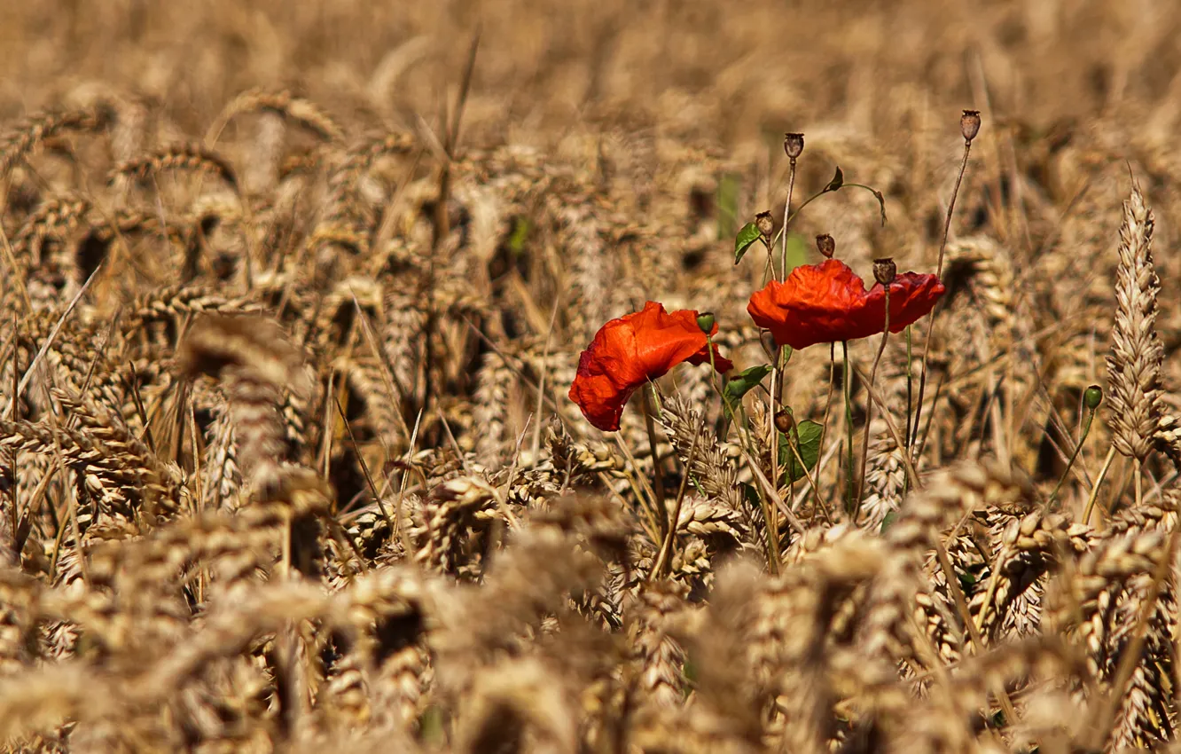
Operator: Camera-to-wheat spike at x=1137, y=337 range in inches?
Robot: Around 21.5 in.
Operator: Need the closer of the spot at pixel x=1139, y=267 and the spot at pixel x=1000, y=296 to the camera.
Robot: I'd say the spot at pixel x=1139, y=267.
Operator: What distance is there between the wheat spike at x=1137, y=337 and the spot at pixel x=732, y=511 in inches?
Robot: approx 5.6 in
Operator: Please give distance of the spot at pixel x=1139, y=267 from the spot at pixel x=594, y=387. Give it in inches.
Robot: Around 7.1 in, point to point.
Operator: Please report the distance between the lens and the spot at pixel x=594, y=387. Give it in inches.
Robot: It's about 21.6 in away.
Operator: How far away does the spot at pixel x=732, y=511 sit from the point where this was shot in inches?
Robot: That's 22.2 in.
